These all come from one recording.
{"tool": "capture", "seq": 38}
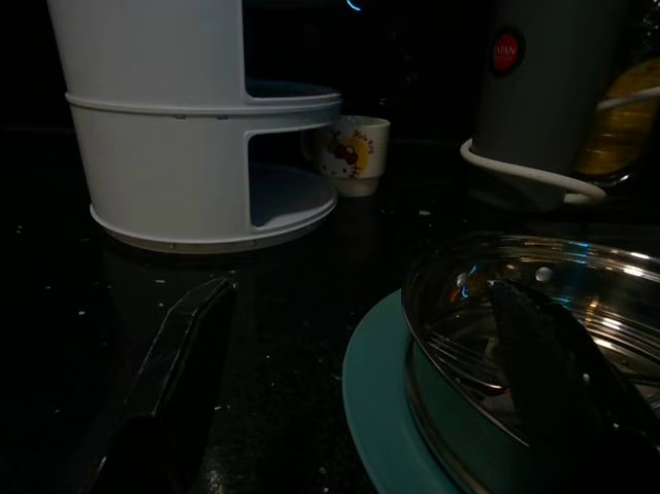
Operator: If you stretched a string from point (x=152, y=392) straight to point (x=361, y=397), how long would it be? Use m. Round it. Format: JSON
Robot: {"answer_m": 0.13}
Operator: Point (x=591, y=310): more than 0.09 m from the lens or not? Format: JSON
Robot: {"answer": true}
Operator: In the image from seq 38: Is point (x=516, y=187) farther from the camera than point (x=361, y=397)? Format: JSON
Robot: {"answer": true}
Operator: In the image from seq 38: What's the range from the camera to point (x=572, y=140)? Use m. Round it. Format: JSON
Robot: {"answer_m": 0.44}
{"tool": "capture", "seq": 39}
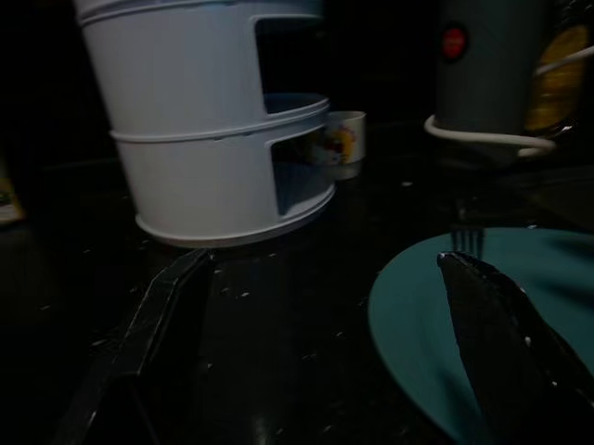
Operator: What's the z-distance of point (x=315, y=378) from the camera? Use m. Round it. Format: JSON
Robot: {"answer_m": 0.22}
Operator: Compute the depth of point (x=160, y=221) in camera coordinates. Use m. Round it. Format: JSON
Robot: {"answer_m": 0.38}
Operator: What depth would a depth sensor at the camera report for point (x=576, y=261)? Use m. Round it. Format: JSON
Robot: {"answer_m": 0.28}
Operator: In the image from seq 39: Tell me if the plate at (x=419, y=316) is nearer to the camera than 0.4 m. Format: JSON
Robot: {"answer": true}
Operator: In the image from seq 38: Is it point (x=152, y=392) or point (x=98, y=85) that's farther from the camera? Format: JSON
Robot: {"answer": "point (x=98, y=85)"}
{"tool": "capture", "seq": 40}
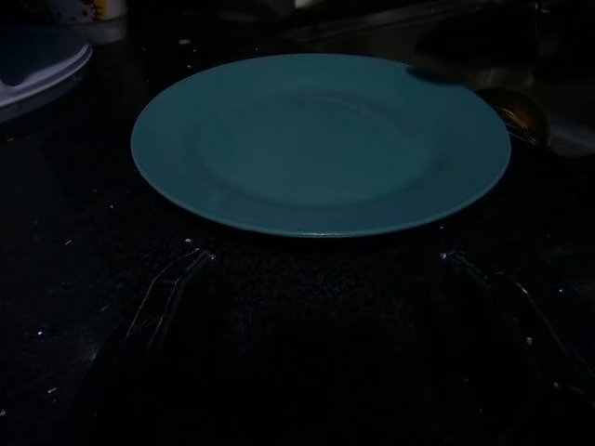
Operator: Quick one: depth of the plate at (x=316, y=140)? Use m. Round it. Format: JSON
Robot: {"answer_m": 0.24}
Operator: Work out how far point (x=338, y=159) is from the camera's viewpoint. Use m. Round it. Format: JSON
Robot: {"answer_m": 0.23}
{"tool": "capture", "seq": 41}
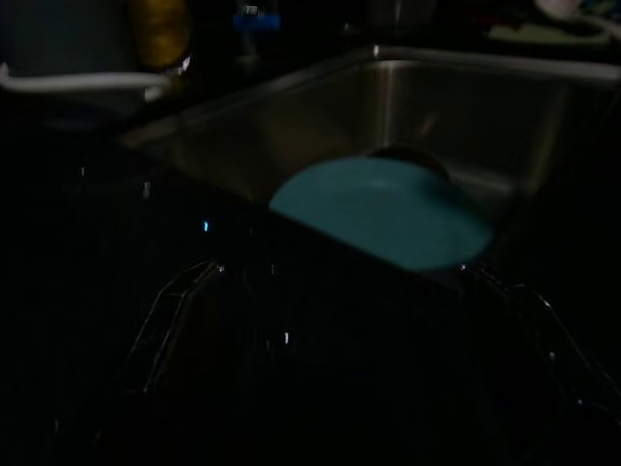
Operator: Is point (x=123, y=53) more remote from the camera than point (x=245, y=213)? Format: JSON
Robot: {"answer": true}
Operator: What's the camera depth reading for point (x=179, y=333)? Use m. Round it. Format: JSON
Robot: {"answer_m": 0.08}
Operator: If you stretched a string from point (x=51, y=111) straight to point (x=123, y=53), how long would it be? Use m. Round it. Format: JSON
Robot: {"answer_m": 0.09}
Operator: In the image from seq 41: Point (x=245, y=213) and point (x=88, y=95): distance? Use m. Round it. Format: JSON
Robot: {"answer_m": 0.23}
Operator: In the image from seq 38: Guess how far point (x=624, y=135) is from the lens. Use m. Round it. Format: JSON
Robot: {"answer_m": 0.50}
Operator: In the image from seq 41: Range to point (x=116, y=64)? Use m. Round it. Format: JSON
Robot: {"answer_m": 0.39}
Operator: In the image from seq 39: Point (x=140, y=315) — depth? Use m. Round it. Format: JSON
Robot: {"answer_m": 0.07}
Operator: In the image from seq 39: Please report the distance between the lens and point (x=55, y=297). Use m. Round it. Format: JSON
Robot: {"answer_m": 0.32}
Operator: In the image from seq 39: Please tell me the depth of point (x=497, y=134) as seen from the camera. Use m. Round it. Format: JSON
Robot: {"answer_m": 0.46}
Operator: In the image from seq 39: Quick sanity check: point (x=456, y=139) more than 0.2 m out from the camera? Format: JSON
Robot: {"answer": true}
